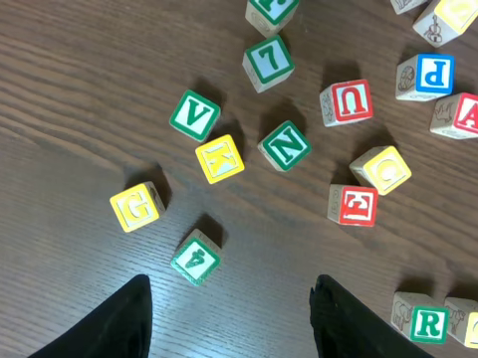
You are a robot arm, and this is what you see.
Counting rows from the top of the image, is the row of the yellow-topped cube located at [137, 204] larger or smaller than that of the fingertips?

smaller

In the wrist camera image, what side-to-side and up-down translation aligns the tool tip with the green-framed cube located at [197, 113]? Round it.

left by 1 in, then up by 0 in

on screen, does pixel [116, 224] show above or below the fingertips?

above

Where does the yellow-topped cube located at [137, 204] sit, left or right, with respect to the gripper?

left

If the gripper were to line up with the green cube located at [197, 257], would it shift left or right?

left

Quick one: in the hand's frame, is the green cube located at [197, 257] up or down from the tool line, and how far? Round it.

down by 4 in

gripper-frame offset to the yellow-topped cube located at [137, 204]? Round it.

left by 3 in, then down by 2 in, then forward by 6 in

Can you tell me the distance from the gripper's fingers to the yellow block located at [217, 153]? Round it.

6 in

